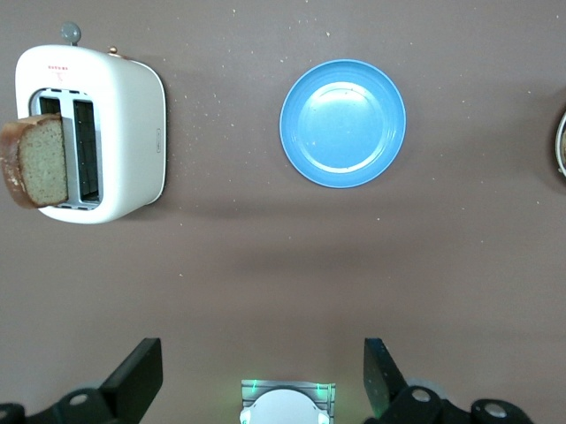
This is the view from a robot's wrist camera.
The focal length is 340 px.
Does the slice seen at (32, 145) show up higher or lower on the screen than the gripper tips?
Higher.
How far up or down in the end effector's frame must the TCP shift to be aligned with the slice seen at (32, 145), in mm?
Up 122 mm.
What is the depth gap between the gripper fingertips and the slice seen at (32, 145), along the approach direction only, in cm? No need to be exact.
Roughly 23 cm.
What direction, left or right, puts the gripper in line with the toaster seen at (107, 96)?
Left.
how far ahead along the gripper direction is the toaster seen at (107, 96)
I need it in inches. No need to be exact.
Roughly 10 in.
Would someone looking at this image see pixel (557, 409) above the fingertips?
No.
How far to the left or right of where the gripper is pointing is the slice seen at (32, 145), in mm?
Left 273 mm.
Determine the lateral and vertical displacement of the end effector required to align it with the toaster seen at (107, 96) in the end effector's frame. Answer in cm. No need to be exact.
Left 21 cm and up 18 cm.
